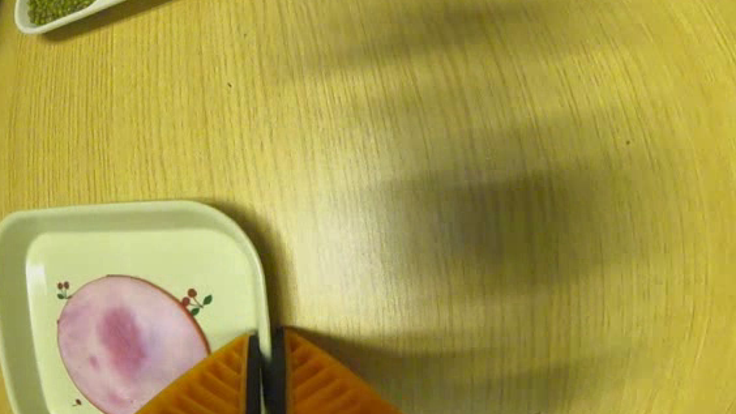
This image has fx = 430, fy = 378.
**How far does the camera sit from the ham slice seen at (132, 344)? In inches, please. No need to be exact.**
6

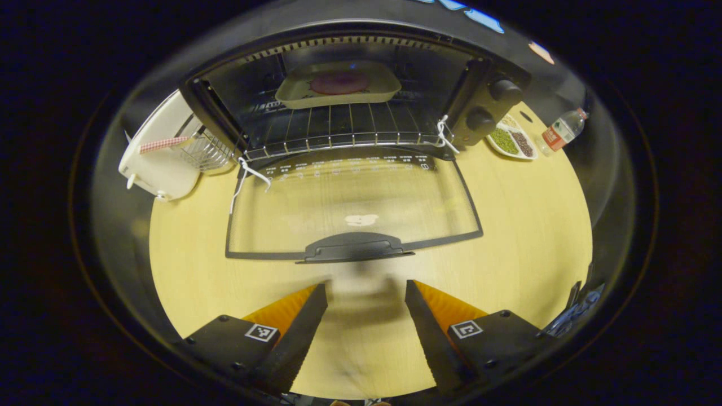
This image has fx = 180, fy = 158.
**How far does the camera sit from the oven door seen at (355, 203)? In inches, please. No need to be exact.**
8

